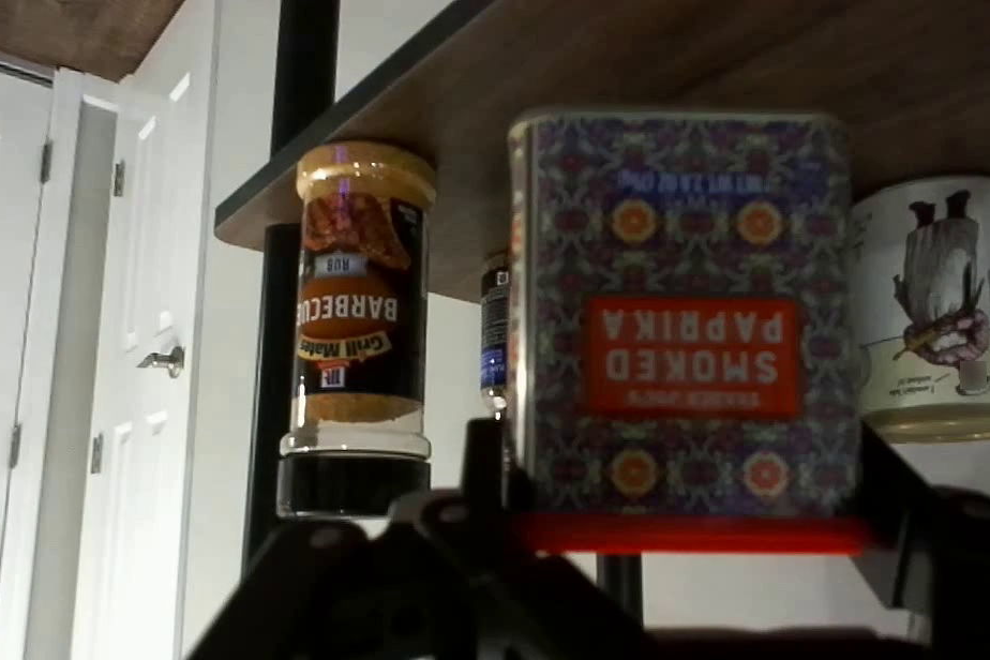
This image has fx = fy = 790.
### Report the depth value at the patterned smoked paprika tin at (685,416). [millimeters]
136 millimeters.

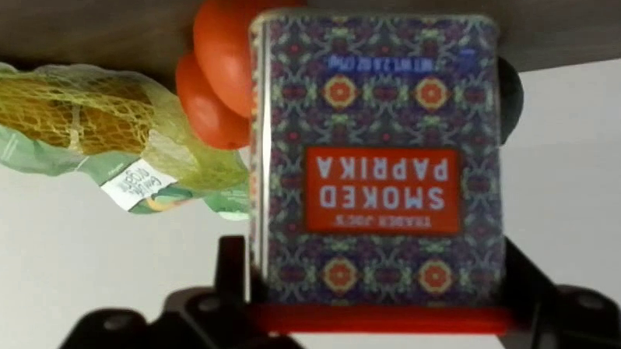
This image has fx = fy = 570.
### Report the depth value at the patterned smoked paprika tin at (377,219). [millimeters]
136 millimeters.

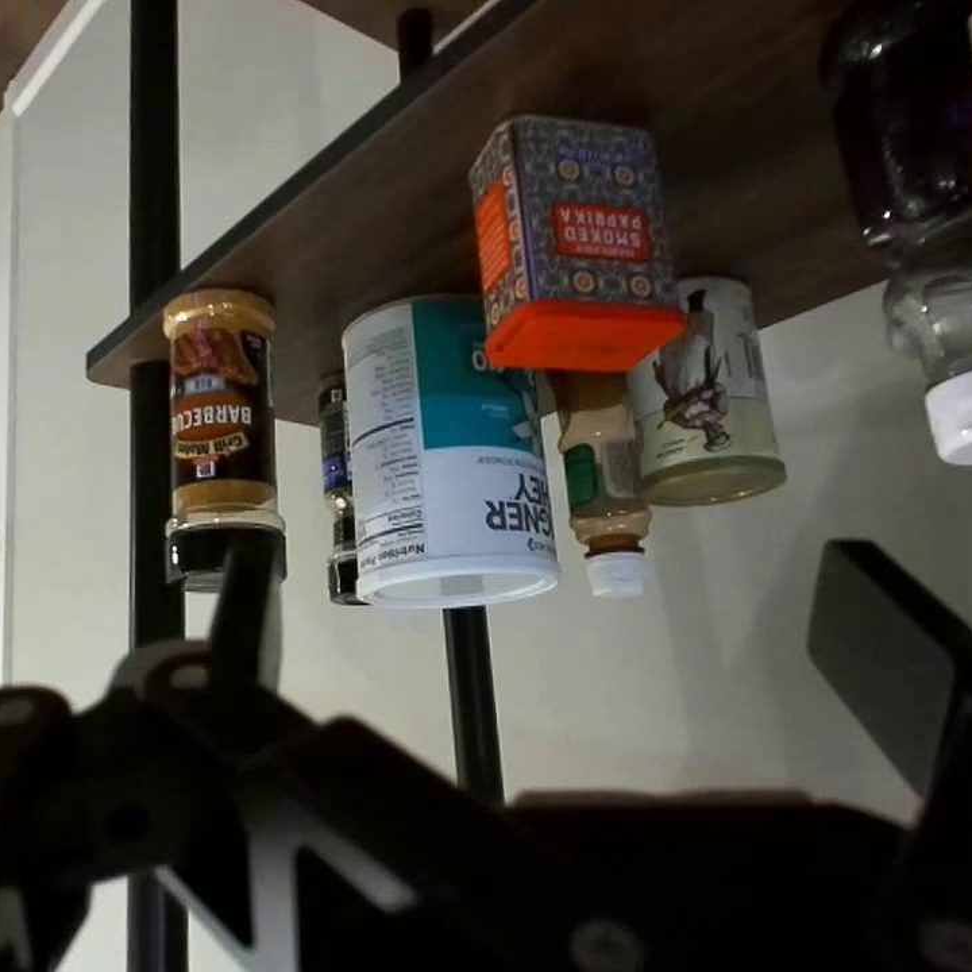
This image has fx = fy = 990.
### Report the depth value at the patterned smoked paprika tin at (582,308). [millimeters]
343 millimeters.

